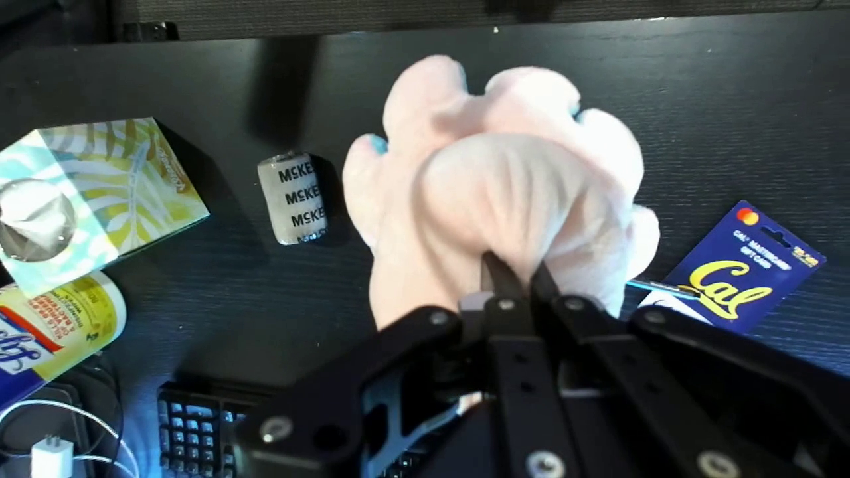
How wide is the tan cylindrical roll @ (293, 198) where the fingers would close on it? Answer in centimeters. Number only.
5.2
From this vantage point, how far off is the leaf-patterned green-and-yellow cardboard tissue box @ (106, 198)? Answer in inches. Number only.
16.0
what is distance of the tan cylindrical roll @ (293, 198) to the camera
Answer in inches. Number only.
17.6
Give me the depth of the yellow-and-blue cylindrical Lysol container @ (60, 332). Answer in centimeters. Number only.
49.0
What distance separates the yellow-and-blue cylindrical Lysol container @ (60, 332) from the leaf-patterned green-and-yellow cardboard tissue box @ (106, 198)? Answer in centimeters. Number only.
18.4
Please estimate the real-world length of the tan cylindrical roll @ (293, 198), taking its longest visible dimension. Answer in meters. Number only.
0.084
